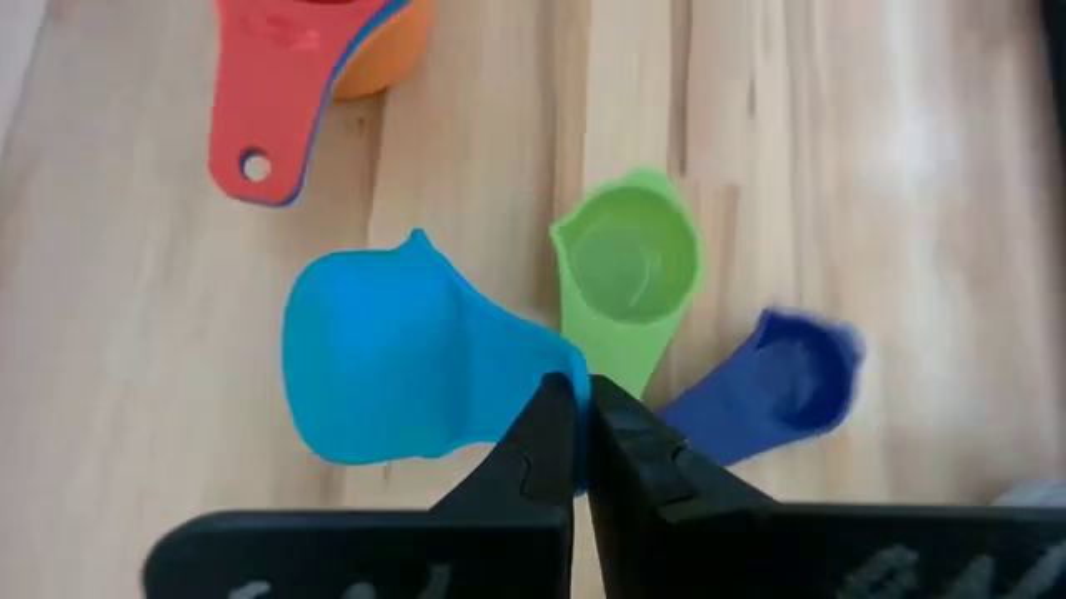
1. Horizontally in the photo, is the path from the green cup located at (623, 240) to the light blue cup located at (417, 365) to the right or to the left?
Left
2. To put the light blue cup located at (417, 365) at the green cup located at (623, 240), which way in the frame must it move? Answer with up or down.
Up
3. Tell me whether the green cup located at (623, 240) has to head closer to the camera or farther from the camera to reach the light blue cup located at (417, 365).
Closer
4. Is the green cup located at (623, 240) under 4 cm across? Return a boolean.
False
